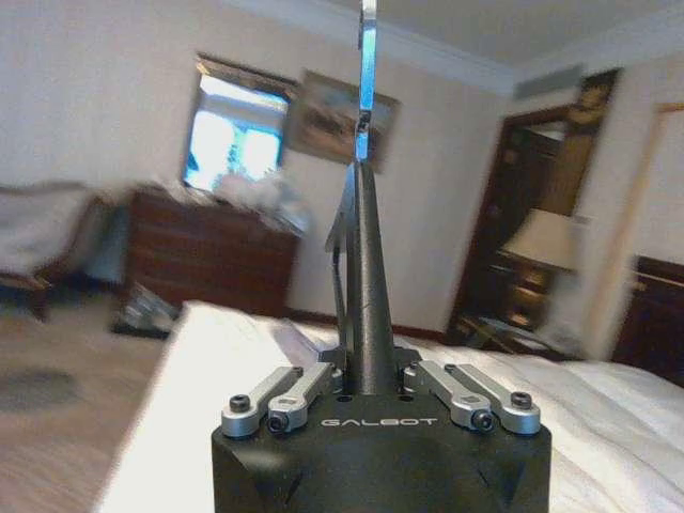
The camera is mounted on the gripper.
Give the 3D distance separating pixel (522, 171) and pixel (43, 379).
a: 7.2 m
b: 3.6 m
b

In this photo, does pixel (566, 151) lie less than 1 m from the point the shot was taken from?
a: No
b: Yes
a

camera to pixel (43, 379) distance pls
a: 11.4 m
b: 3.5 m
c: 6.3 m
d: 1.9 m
d

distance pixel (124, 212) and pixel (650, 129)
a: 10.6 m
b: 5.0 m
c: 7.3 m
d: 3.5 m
d

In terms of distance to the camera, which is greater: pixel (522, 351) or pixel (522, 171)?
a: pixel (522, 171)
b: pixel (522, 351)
a

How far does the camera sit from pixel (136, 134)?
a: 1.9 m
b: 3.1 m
b

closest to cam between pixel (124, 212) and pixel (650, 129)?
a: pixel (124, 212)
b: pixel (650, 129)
b

